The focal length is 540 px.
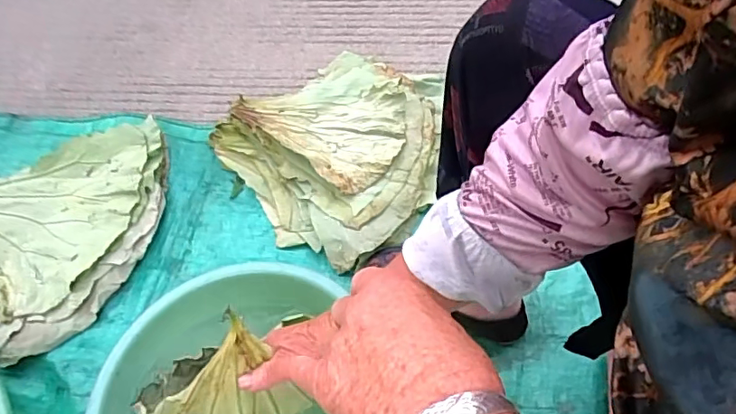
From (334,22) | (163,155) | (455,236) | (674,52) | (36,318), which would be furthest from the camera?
(334,22)

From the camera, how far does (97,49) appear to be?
122.9 centimetres

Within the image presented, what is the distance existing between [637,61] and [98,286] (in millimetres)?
789

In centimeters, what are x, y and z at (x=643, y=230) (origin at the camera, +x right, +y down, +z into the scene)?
(13.9, 1.2, 27.2)

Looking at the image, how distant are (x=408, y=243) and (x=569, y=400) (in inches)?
13.97

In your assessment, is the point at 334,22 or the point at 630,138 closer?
the point at 630,138

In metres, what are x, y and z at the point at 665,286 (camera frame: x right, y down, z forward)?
(0.136, 0.037, 0.246)

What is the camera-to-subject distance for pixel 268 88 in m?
1.085

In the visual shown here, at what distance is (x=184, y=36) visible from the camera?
3.981 ft

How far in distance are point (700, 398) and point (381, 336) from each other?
0.436 feet

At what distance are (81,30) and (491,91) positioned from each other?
119.0cm

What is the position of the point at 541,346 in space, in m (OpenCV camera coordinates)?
(0.226, 0.183, 0.703)

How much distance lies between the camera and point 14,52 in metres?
1.215

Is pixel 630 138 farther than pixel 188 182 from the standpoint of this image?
No

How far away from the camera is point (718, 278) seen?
0.225 metres

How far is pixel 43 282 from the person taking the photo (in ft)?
2.677

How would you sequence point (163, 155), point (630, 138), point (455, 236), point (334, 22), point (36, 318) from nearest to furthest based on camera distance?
point (630, 138)
point (455, 236)
point (36, 318)
point (163, 155)
point (334, 22)

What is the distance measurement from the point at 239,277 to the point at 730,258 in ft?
1.886

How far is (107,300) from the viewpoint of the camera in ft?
2.644

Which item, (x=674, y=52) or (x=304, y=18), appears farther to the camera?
(x=304, y=18)

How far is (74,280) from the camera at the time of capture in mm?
794

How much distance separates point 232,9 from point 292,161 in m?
0.580

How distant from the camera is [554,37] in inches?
15.10
